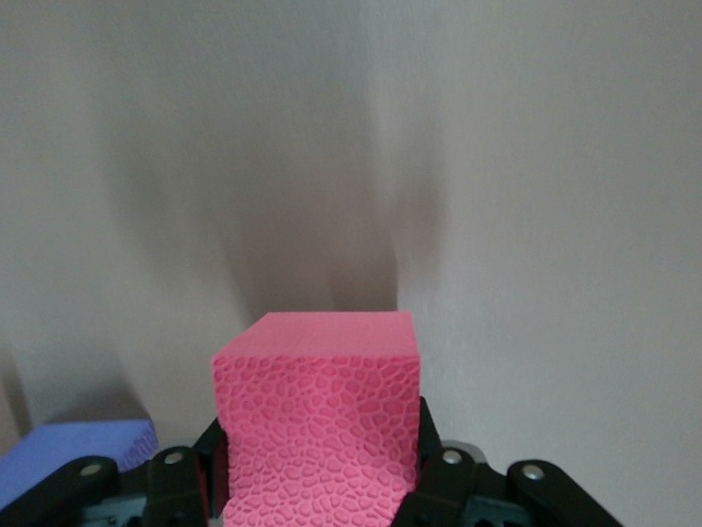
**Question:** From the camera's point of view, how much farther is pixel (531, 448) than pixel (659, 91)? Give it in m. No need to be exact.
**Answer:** 0.04 m

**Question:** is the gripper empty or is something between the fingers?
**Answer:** something is between the fingers

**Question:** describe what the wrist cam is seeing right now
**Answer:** A pink block with a pebbly textured front sits between the black gripper fingers at the bottom of the view. A blue-purple block is partly visible at the lower left. Behind them is a plain light grey surface with soft shadows on it.

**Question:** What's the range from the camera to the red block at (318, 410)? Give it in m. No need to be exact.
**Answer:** 0.13 m

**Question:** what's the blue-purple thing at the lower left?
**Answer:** a block, partly out of frame

